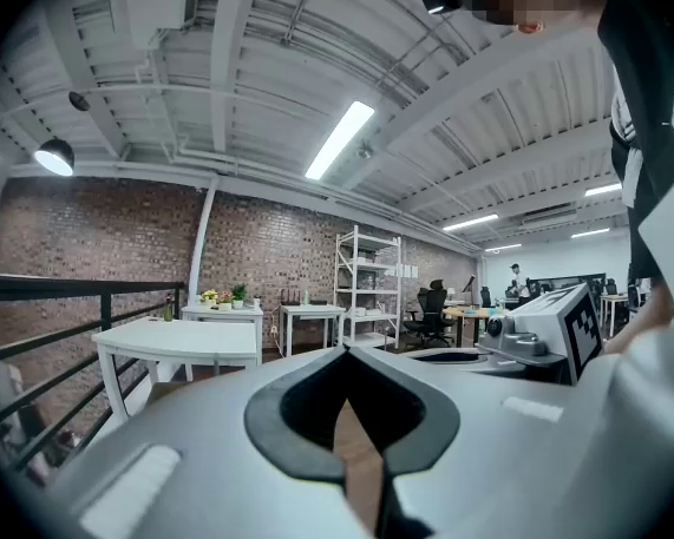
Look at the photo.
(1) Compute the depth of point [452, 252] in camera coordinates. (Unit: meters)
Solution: Somewhere near 5.146 m.
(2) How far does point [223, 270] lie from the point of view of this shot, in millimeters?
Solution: Around 2269 mm.
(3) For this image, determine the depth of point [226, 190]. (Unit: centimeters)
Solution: 230.7 cm from the camera.
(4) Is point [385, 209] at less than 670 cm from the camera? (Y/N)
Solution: Y
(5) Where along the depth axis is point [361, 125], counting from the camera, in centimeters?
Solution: 126.4 cm or so.
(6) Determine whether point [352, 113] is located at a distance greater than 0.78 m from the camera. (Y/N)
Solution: Y
